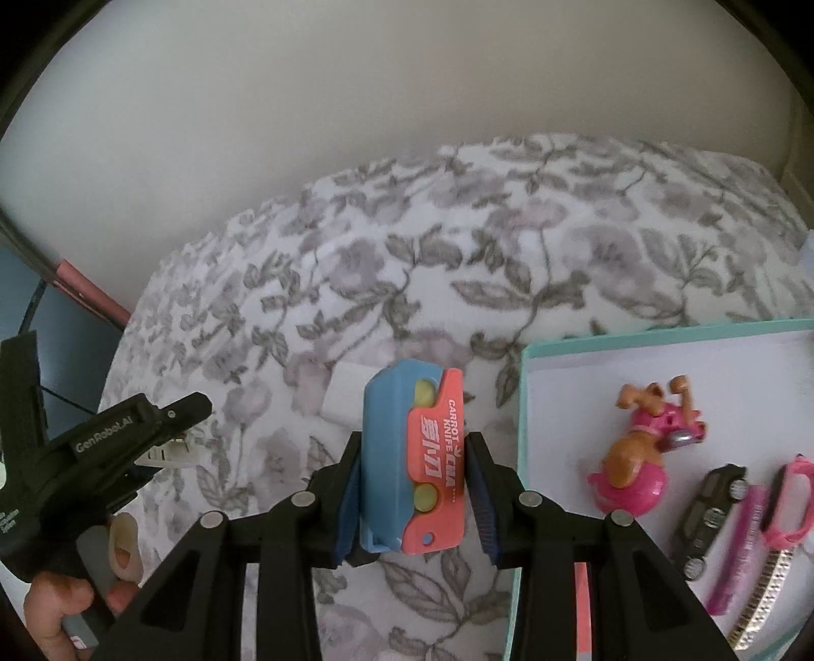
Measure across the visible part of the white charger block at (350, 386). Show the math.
Real size ≈ 4.1 cm
Edges: (338, 424), (359, 363)
Size in pixels = √((359 - 338)² + (424 - 363)²) = 65 px
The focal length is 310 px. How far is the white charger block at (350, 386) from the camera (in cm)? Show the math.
Distance from the camera = focal length · real size / size in pixels = 310 · 4.1 / 65 = 19.6 cm
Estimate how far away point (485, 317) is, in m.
0.207
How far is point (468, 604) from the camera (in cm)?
13.6
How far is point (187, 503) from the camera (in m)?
0.237
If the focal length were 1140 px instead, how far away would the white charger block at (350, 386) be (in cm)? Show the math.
Distance from the camera = focal length · real size / size in pixels = 1140 · 4.1 / 65 = 71.9 cm
